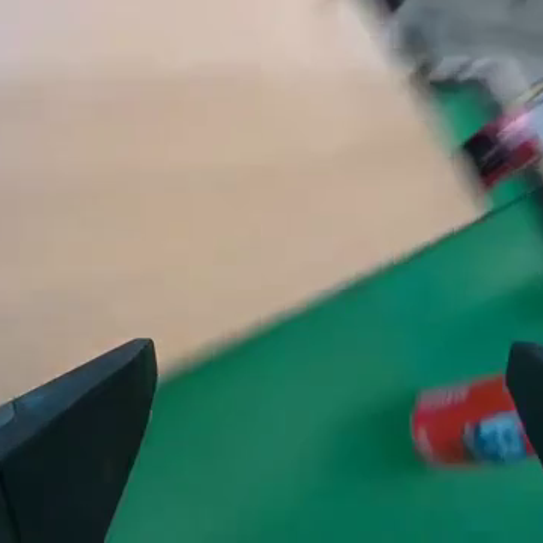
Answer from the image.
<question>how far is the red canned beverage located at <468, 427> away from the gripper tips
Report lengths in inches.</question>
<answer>Distance is 11.2 in.</answer>
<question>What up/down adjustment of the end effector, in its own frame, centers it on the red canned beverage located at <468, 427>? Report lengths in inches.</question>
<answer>Shift 6.6 in down.</answer>
